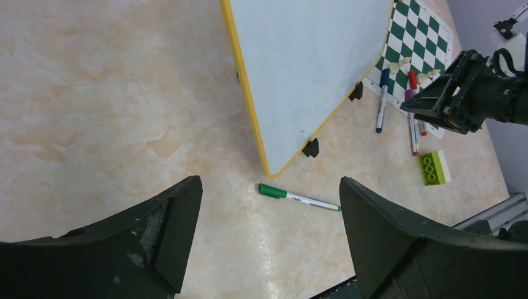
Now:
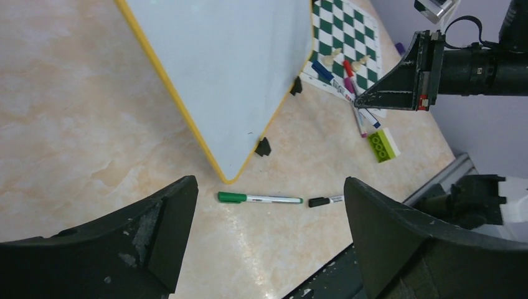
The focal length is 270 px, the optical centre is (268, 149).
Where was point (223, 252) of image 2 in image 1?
[253, 244]
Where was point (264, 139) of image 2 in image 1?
[315, 140]
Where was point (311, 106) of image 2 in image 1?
[367, 113]
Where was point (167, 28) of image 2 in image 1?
[254, 12]
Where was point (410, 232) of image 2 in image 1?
on the gripper
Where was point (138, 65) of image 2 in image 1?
[205, 42]
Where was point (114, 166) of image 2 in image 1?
[167, 138]
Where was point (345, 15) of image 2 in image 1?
[420, 21]
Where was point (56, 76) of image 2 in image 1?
[129, 41]
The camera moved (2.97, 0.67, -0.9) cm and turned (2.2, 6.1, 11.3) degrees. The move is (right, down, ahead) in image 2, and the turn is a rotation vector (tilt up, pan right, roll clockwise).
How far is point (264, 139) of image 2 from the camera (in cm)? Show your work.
Match in image 1: (315, 140)
Lens distortion: small
Without the rotation = (315, 140) rotated by (-2.2, -6.1, -11.3) degrees = (284, 144)
Parallax in x = 284 - 264 = 20 px
Pixels from centre = 284 - 268 = 16 px
Depth = (focal length * move right - pixels from centre * move ahead) / parallax = (270 * 2.97 - 16 * (-0.9)) / 20 = (801.9 - (-14.4)) / 20 = 816.3 / 20 = 40.8 cm
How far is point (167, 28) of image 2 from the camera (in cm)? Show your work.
Match in image 1: (254, 12)
Lens distortion: small
Without the rotation = (254, 12) rotated by (-2.2, -6.1, -11.3) degrees = (200, 31)
Parallax in x = 200 - 167 = 33 px
Pixels from centre = 200 - 268 = -68 px
Depth = (focal length * move right - pixels from centre * move ahead) / parallax = (270 * 2.97 - (-68) * (-0.9)) / 33 = (801.9 - 61.2) / 33 = 740.7 / 33 = 22.4 cm
